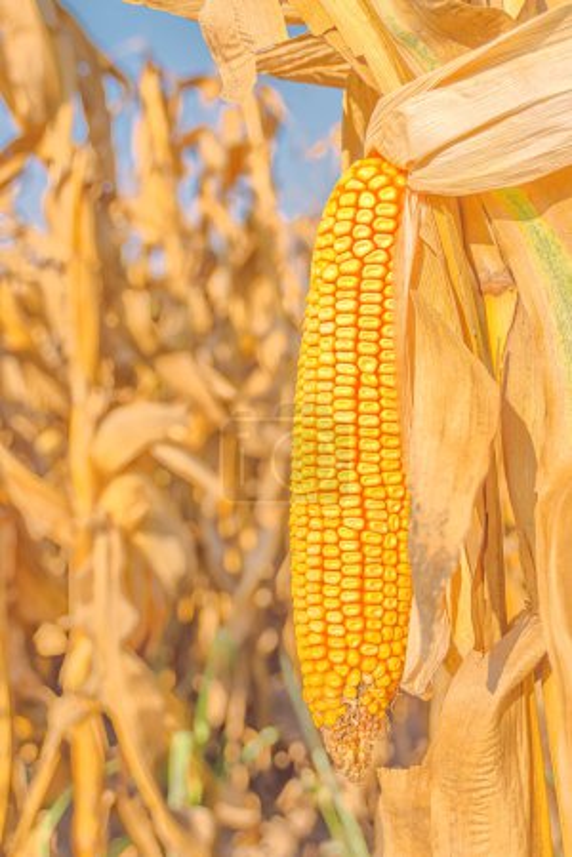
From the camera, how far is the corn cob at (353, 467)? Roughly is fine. Approximately 60 cm.
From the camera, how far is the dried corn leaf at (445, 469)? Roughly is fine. Approximately 59 cm.
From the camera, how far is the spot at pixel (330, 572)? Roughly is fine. Approximately 60 cm.
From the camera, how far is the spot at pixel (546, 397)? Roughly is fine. Approximately 61 cm.
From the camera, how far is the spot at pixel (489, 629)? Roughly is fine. Approximately 64 cm.
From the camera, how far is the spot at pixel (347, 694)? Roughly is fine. Approximately 60 cm.
